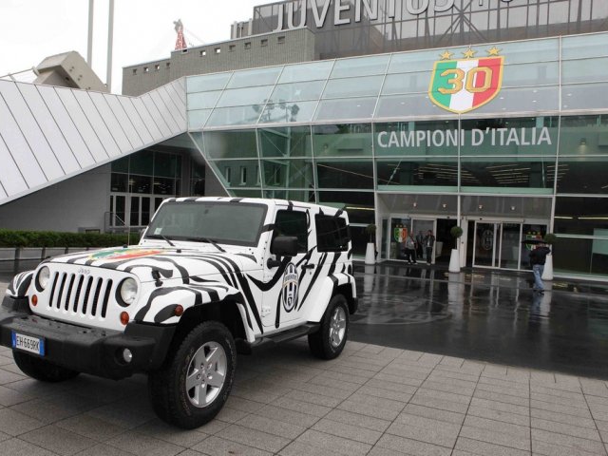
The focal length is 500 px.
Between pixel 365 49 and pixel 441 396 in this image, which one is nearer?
pixel 441 396

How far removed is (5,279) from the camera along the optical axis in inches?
465

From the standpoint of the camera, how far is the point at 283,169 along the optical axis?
78.9 feet

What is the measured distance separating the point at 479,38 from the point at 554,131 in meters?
21.7

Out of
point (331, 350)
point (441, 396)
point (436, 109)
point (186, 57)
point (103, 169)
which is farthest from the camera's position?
point (186, 57)

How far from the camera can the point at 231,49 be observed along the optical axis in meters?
35.3

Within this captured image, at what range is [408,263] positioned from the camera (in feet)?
72.7

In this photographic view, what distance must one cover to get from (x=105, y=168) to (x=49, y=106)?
18.9ft

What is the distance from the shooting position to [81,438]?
3789 mm

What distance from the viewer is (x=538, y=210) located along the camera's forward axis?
2076 cm

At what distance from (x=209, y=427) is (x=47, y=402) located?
155cm

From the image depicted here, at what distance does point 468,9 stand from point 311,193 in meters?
23.3

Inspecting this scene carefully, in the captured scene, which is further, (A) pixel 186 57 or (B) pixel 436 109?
(A) pixel 186 57

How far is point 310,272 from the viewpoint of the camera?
6.05 metres

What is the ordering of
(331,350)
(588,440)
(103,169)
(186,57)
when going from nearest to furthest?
(588,440), (331,350), (103,169), (186,57)

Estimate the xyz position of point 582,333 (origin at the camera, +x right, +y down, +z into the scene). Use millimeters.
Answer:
(5277, 2005, 9445)

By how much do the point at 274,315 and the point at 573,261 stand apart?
18097 millimetres

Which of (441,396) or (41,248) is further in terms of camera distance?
(41,248)

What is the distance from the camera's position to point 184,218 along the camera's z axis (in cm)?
568

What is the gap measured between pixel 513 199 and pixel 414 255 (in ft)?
15.5

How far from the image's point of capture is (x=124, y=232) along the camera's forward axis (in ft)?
81.0

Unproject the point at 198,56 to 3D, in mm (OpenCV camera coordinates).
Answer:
(-7756, -12557, 36564)

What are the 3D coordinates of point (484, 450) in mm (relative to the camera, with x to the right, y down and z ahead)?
(1450, 1794, 4019)
